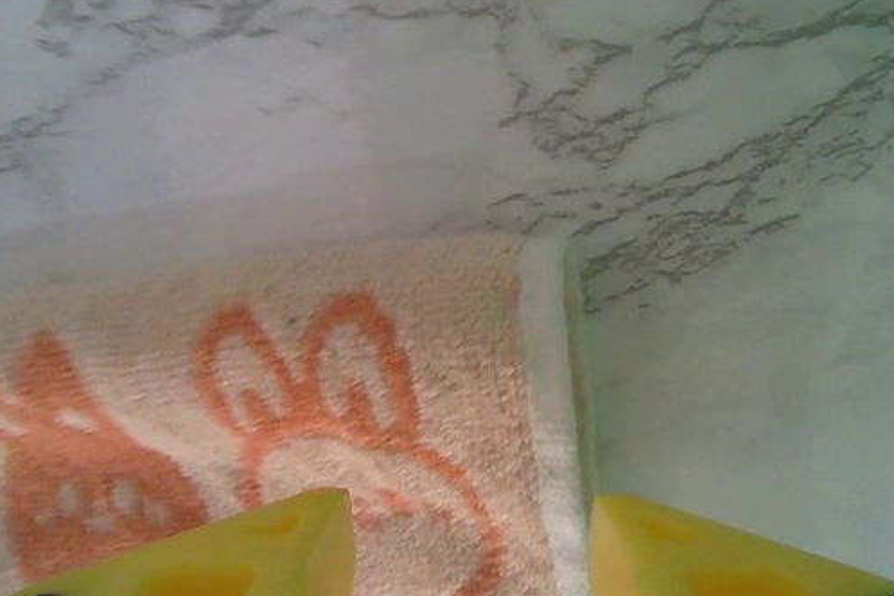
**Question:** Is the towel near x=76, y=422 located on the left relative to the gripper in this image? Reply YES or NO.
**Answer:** YES

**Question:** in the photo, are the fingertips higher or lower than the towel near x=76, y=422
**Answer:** lower

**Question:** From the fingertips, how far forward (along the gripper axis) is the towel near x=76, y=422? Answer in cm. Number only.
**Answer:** 3.3

